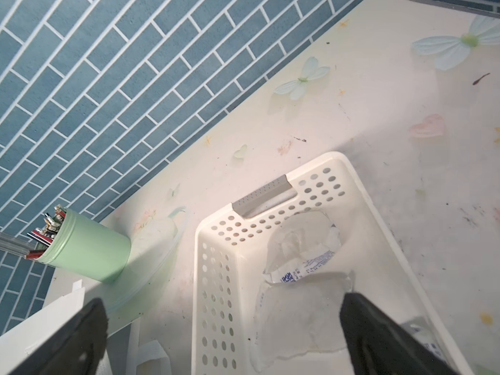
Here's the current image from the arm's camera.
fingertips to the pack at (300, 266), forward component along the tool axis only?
142 millimetres
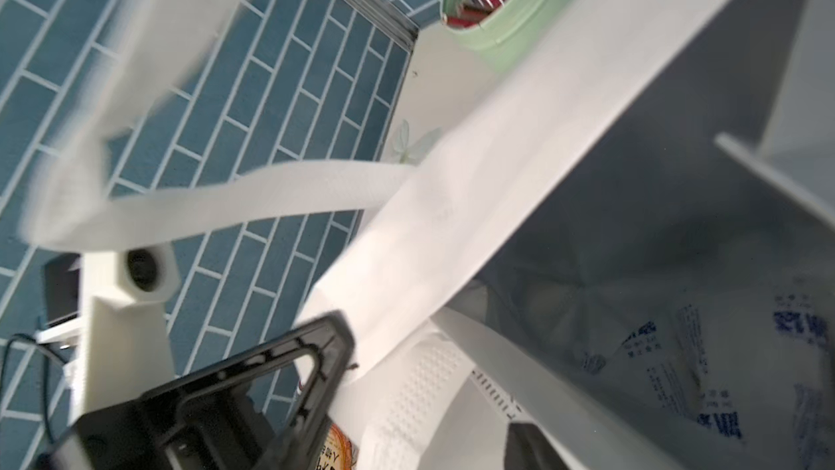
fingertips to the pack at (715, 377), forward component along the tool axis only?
106 millimetres
